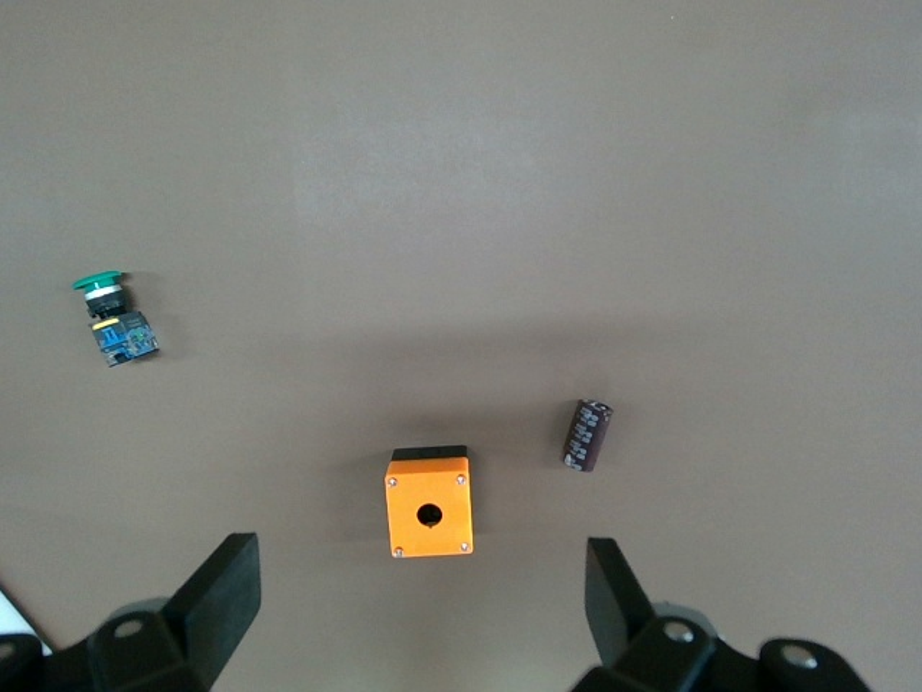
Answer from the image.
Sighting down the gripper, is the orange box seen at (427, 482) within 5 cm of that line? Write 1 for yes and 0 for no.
0

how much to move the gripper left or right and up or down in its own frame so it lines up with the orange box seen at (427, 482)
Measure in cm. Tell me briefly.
Move the gripper 1.8 cm left and 9.0 cm down.

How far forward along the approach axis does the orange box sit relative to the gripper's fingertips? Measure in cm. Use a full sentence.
The orange box lies ahead of the gripper tips, along the gripper axis, by 30.4 cm.

